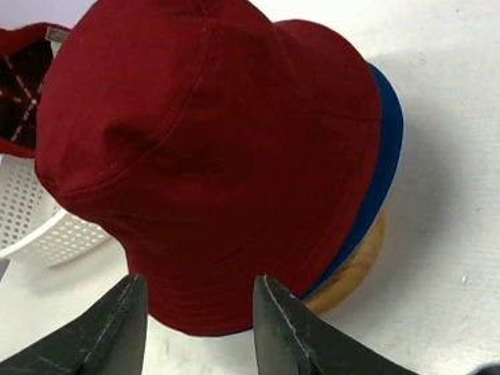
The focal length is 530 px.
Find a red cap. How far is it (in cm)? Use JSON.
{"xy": [210, 129], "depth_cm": 26.5}
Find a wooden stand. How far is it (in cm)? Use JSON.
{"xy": [327, 297], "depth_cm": 37.9}
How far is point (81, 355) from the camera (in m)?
0.088
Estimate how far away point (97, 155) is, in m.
0.269
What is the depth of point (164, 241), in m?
0.300
